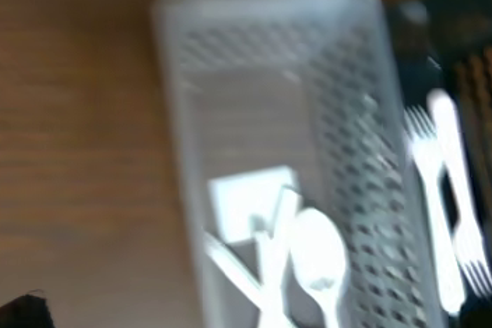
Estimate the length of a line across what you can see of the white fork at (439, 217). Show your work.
Actual size ≈ 16.0 cm
Edge pixels: (418, 109), (458, 313)
Apparent size = √((458 − 418)² + (313 − 109)²) = 208 px
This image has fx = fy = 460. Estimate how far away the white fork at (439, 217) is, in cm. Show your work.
Depth = focal length × actual size / apparent size = 460 × 16.0 / 208 = 35.4 cm
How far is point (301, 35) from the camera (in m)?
0.298
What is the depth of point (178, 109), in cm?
27.0
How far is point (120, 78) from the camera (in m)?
0.309
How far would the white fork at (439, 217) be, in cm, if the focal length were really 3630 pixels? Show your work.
Depth = focal length × actual size / apparent size = 3630 × 16.0 / 208 = 279.2 cm
